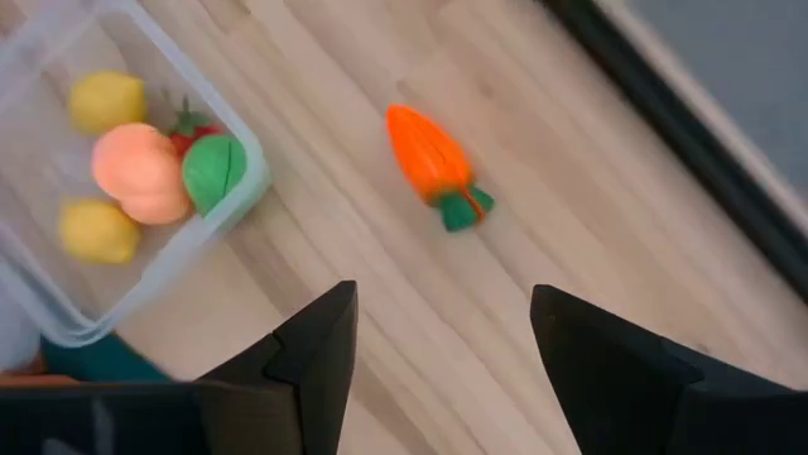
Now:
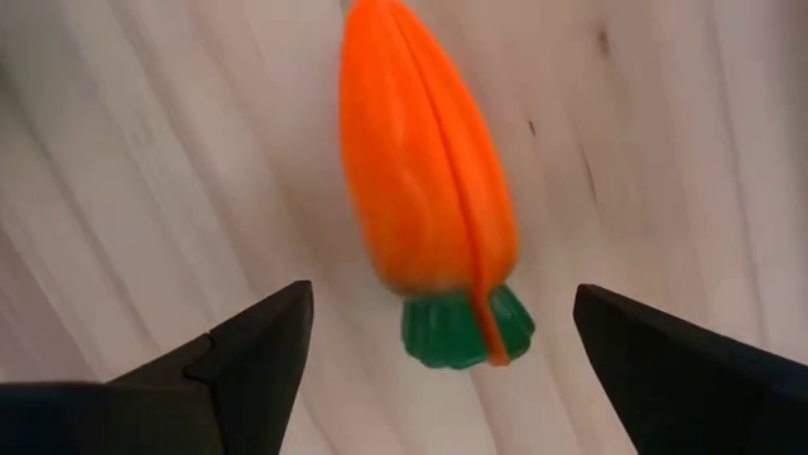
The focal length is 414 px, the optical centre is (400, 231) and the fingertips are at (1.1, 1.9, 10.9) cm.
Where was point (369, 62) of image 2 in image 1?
[399, 128]
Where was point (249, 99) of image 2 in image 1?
[357, 161]
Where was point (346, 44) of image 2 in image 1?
[389, 126]
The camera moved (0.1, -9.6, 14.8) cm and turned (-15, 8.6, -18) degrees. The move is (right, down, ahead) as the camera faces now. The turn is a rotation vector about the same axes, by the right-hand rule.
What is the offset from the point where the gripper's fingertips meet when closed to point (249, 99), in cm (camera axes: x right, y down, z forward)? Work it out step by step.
Match in image 1: (357, 161)
Lens distortion: small
With the camera's turn undone = (357, 161) rotated by (15, -8.6, 18) degrees = (332, 18)
Disparity in x = 332 - 249 = 83 px
Pixels from centre = 332 - 400 = -68 px
Depth = (focal length * move right - pixels from centre * move ahead) / disparity = (414 * 0.1 - (-68) * 14.8) / 83 = (41.4 - (-1006.4)) / 83 = 1047.8 / 83 = 12.6 cm
Right of the camera = (x - centre x) * depth / focal length = (249 - 400) * 12.6 / 414 = -4.6 cm
Down from the camera = (y - centre y) * depth / focal length = (99 - 231) * 12.6 / 414 = -4.0 cm
From the fingertips = (right, down, depth) - fingertips = (-4.6, -4.0, 12.6) - (1.1, 1.9, 10.9) = (-5.7, -5.9, 1.7) cm
Between the fingers? no
